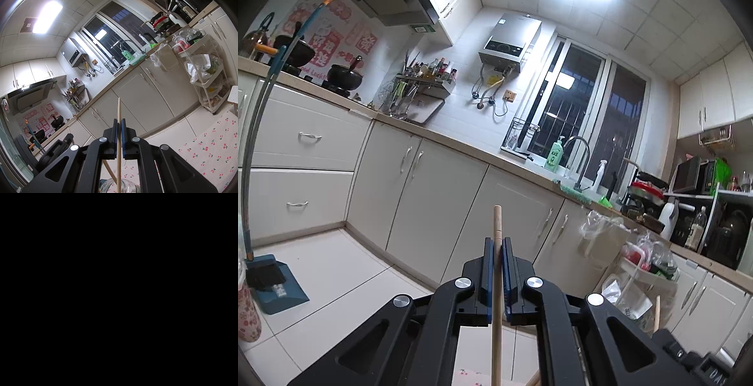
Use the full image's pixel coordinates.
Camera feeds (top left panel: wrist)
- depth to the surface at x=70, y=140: 19 cm
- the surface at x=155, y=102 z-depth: 88 cm
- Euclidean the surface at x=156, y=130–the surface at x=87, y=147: 110 cm
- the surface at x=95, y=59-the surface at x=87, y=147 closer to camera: The surface at x=87, y=147
